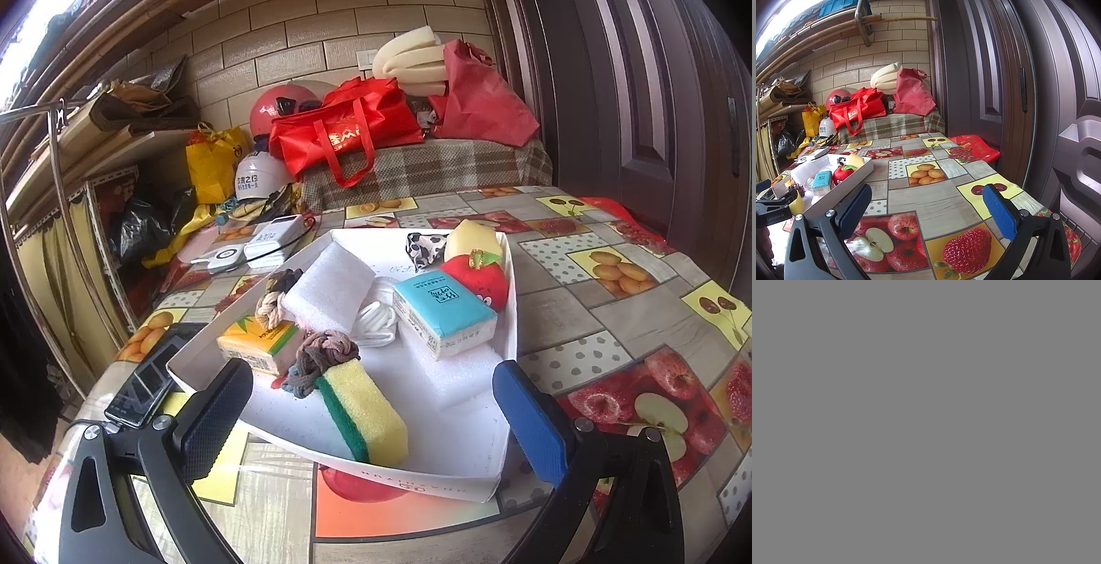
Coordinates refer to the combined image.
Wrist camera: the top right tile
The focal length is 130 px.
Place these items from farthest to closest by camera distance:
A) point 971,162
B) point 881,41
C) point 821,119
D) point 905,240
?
point 881,41 → point 821,119 → point 971,162 → point 905,240

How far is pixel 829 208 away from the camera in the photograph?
207 millimetres

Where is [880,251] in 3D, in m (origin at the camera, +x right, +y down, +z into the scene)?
(-0.070, 0.157, 0.141)

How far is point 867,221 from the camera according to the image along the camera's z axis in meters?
0.199

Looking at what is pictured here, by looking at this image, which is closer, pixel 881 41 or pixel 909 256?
pixel 909 256

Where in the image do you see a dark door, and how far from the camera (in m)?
[993,86], 0.618 m

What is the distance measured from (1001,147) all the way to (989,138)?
11.7cm

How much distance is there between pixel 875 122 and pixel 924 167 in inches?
22.61

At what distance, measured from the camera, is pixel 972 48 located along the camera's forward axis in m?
0.700

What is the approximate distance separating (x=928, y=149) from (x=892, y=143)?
0.220 metres

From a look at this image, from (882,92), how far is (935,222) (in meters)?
0.940

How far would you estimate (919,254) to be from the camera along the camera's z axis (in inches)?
5.59

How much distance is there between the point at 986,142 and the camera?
76.9cm

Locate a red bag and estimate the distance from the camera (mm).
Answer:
(973, 146), 771 mm

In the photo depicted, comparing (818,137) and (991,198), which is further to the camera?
(818,137)

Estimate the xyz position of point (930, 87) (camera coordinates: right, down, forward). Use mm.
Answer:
(30, -508, 1083)

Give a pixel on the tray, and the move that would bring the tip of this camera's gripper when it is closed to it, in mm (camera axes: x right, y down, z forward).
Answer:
[864,172], offset (-181, 40, 216)

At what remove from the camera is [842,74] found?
0.932 meters

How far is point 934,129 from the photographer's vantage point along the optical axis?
0.868m

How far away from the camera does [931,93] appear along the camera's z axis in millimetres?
1041
